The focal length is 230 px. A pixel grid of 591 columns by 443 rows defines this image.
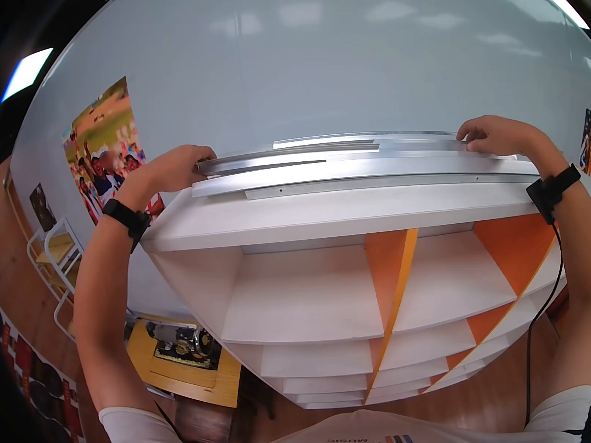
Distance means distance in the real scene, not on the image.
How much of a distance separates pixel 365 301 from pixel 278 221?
1.286 ft

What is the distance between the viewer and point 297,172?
0.320 meters

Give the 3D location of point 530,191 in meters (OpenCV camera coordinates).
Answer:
(0.351, -0.050, 0.200)

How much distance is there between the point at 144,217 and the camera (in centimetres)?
27.3

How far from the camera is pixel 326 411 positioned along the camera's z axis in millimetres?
1125

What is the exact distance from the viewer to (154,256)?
1.078ft

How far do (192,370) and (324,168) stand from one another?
3.519ft

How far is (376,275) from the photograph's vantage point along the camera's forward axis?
544 millimetres

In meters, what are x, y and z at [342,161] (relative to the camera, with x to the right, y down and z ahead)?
(0.066, -0.087, 0.314)

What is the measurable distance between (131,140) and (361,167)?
64.1cm

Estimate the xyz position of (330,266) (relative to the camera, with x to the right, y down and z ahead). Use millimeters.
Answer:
(98, 128, 636)

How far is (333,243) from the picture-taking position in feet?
2.205

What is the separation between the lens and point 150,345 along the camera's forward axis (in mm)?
927

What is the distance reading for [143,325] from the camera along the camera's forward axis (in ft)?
3.420

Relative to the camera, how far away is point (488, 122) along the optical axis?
23.0cm
